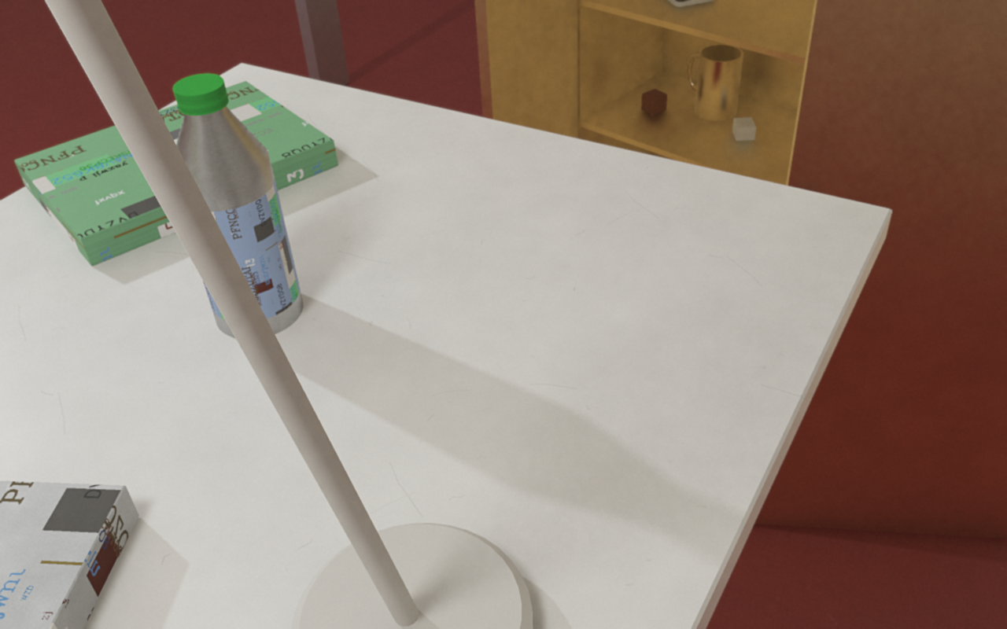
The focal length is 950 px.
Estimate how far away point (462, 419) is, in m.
0.584
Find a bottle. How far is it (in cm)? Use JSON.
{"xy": [239, 197], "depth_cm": 58.8}
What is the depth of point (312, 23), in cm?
271.7
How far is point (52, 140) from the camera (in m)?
2.742
